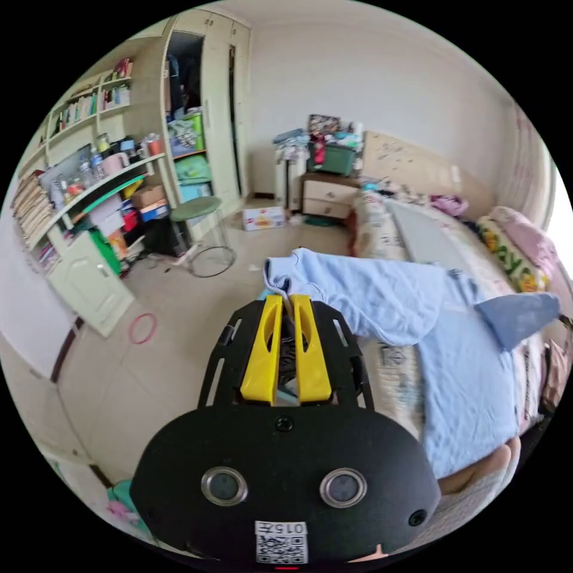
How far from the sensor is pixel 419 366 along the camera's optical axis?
0.30m

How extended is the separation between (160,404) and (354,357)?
3.539 feet

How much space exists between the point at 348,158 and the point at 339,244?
0.96m

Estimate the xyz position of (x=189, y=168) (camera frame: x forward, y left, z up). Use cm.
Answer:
(123.3, 99.5, 123.1)

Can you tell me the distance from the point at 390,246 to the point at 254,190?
2.37 m

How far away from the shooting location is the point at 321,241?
1.57m

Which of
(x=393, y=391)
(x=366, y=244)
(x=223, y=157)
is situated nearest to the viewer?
(x=393, y=391)

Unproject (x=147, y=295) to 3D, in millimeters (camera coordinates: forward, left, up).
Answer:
(1113, 1192, -33)

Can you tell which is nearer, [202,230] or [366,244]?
[366,244]

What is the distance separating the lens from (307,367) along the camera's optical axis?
70 mm

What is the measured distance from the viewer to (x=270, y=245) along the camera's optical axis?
1521 millimetres

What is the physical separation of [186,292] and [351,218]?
160.4cm

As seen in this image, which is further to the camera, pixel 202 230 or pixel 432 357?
pixel 202 230

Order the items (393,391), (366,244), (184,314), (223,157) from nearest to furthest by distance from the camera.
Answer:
1. (393,391)
2. (366,244)
3. (184,314)
4. (223,157)

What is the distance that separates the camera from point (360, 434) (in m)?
0.04

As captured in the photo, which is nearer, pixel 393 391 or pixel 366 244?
pixel 393 391

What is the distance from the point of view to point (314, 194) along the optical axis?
1548mm

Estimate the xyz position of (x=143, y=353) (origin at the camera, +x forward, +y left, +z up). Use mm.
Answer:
(797, 942, -401)

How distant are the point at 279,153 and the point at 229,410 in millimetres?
1992

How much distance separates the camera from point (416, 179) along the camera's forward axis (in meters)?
1.36

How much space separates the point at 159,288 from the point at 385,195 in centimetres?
217.6

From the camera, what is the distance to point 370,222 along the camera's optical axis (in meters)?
0.87

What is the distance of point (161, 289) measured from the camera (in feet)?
3.77
